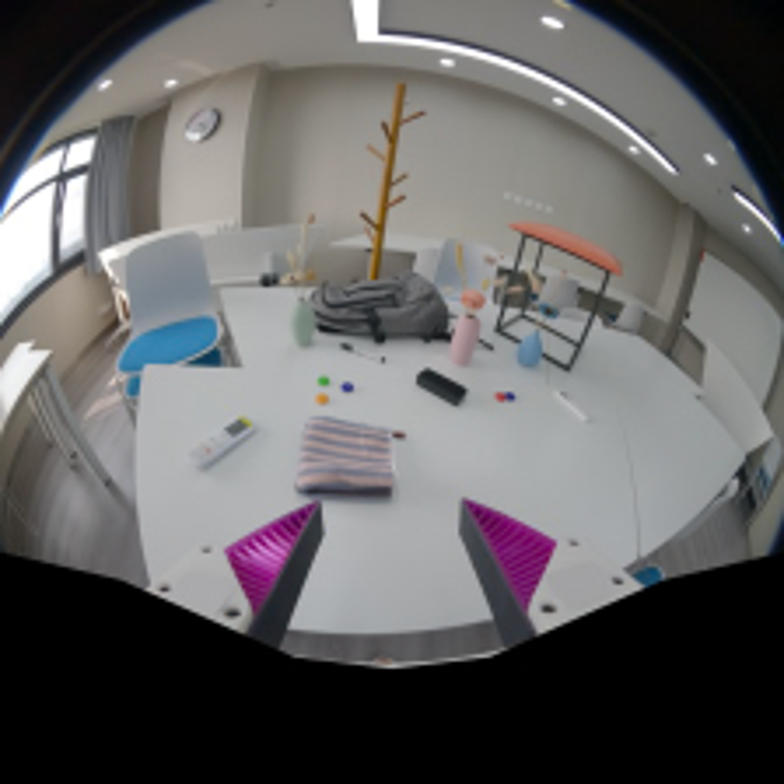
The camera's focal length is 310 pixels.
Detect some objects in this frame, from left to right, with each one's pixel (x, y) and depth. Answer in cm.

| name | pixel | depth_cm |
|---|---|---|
| blue white chair | [169, 299] | 100.7 |
| white remote control | [243, 428] | 58.2 |
| green vase | [302, 320] | 83.6 |
| striped fabric pouch | [337, 456] | 56.1 |
| wooden coat rack | [376, 225] | 129.6 |
| gray backpack | [407, 302] | 96.5 |
| pink vase | [467, 327] | 84.4 |
| blue white chair | [481, 274] | 176.7 |
| blue vase | [530, 351] | 93.8 |
| blue white chair | [631, 313] | 268.3 |

